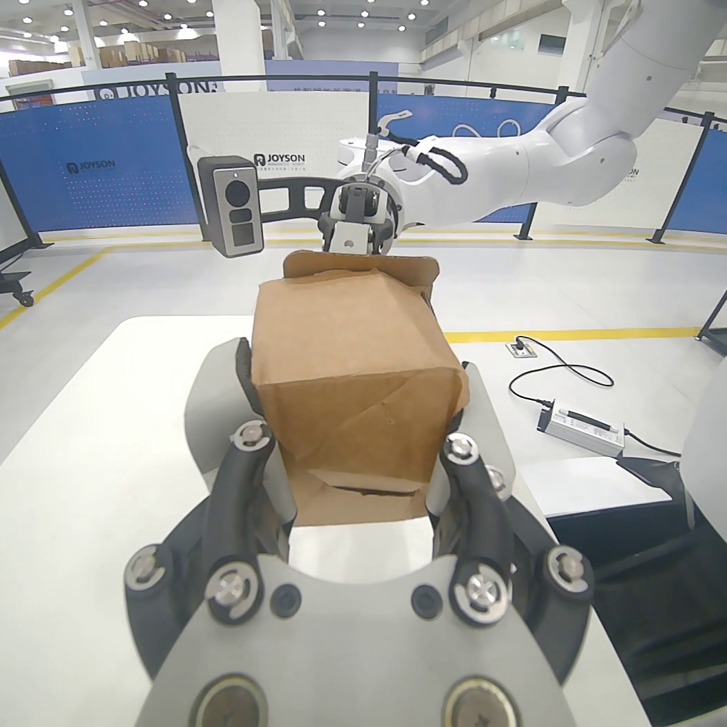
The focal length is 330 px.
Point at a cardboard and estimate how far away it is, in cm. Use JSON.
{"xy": [361, 382], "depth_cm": 10.0}
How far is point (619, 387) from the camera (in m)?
1.427
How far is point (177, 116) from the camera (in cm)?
227.2
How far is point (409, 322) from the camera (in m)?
0.117
